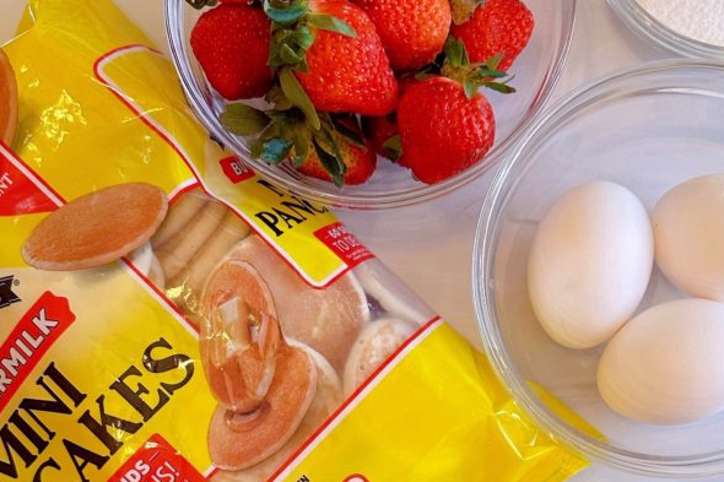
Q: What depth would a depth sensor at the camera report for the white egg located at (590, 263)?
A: 17.7 in
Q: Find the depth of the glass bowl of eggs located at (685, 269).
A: 18.1 in
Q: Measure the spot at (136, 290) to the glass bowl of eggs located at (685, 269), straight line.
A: 7.0 in
